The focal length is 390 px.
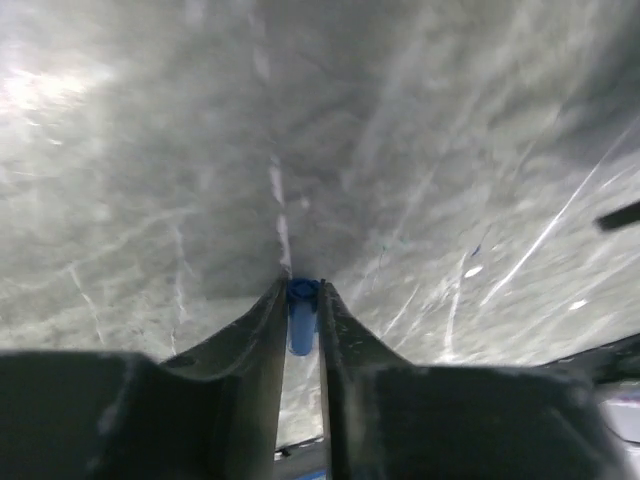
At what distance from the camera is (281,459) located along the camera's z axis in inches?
10.43

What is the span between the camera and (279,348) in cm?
12.1

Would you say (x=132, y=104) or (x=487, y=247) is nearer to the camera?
(x=132, y=104)

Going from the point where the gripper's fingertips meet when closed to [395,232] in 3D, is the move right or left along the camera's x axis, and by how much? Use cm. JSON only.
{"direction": "right", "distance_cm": 3.5}

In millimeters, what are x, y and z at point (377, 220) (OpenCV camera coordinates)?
(21, -8, 142)

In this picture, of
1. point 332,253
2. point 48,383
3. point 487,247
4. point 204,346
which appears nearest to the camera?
point 48,383

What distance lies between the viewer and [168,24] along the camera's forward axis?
8.4cm

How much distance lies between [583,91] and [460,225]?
0.198ft

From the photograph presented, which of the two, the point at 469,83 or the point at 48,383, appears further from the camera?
the point at 469,83

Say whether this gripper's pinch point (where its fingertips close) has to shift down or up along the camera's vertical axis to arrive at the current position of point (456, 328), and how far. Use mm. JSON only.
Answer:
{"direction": "down", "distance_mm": 29}

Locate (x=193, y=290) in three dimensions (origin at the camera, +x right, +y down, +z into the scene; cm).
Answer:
(-4.5, 1.7, 13.9)

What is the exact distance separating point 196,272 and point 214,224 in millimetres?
21

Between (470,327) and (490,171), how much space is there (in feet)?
0.352

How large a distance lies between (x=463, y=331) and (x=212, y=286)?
145mm

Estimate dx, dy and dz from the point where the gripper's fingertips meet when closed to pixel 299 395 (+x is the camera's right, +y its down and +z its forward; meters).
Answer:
(-0.005, 0.066, 0.064)

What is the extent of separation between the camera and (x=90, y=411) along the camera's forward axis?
0.105 ft

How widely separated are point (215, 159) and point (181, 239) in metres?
0.030

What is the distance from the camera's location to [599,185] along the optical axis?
0.165 m

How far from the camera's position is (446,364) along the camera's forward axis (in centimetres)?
24.0

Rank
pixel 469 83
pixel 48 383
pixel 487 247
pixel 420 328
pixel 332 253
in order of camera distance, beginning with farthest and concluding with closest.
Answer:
pixel 420 328 > pixel 487 247 > pixel 332 253 > pixel 469 83 > pixel 48 383

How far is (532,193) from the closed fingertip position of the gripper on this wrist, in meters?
0.099

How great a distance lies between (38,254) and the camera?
0.112m

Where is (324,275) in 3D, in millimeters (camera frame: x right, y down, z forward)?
(2, 13, 154)

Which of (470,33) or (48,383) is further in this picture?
(470,33)

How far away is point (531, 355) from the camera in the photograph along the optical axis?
0.271 meters

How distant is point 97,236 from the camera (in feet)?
0.373

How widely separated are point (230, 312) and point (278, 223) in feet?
0.150
